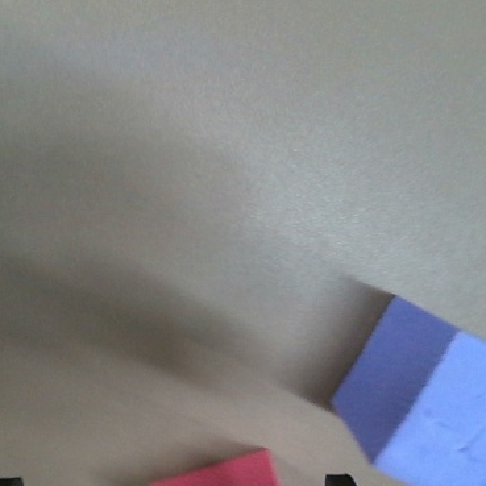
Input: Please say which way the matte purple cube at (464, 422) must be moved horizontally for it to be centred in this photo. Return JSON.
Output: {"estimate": "left"}
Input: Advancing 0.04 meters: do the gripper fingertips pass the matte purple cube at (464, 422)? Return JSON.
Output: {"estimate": true}
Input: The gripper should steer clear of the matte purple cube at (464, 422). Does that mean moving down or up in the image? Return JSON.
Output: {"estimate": "down"}
